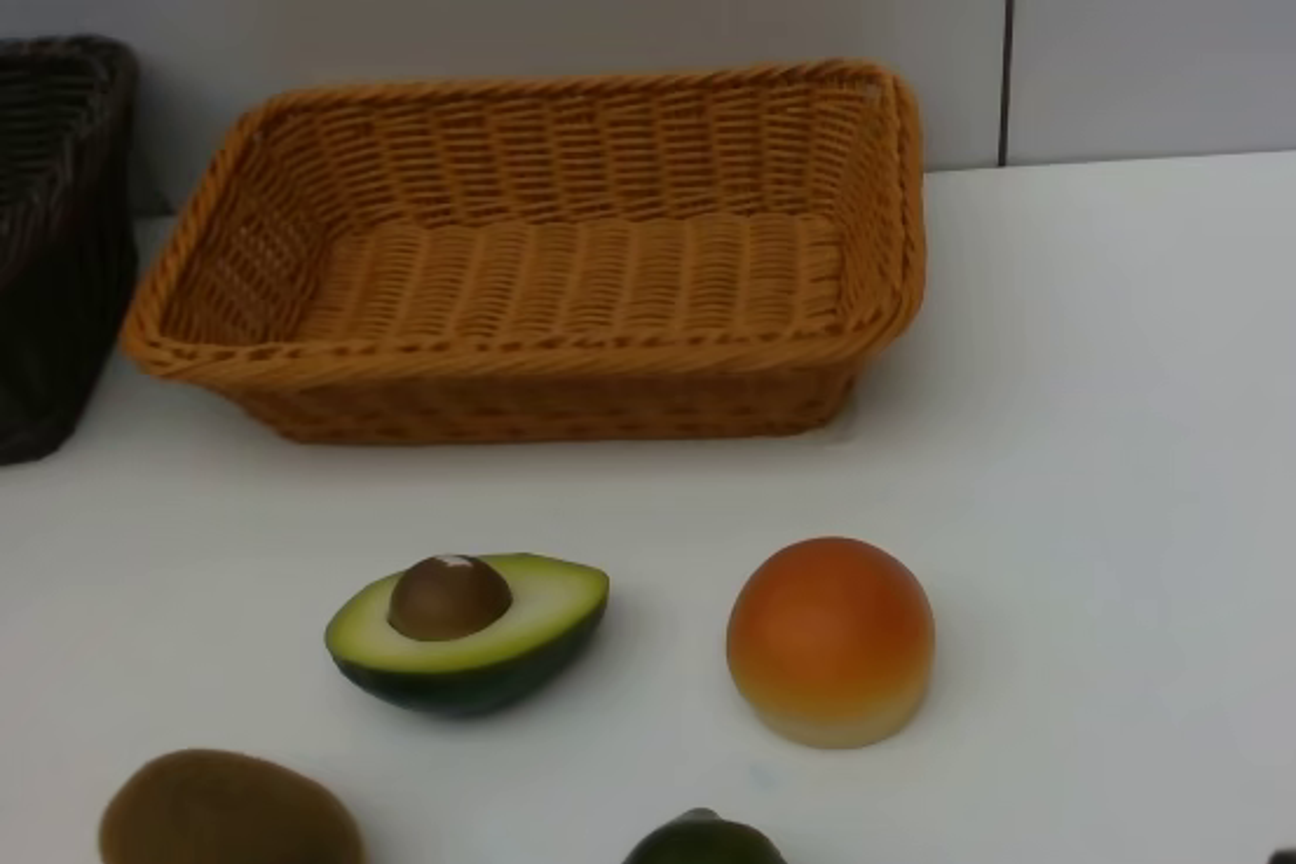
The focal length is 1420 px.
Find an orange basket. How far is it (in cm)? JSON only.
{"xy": [669, 256], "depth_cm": 65.5}
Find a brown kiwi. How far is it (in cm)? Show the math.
Location: (200, 818)
Endpoints: (102, 826), (363, 855)
Size in pixels = sqrt((363 - 102)**2 + (855 - 826)**2) = 263 px
Actual size ~ 7.2 cm
Depth = focal length * actual size / size in pixels = 1420 * 7.2 / 263 = 38.9 cm
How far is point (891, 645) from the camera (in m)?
0.435
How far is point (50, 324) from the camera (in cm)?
57.7
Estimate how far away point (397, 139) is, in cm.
65.0
